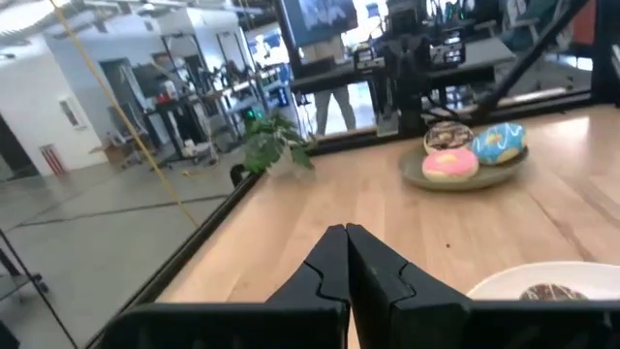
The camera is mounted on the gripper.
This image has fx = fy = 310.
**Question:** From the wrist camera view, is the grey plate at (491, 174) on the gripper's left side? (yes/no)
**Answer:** no

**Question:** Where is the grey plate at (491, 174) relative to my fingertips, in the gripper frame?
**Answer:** 24.4 cm to the right / 9.3 cm down / 32.4 cm forward

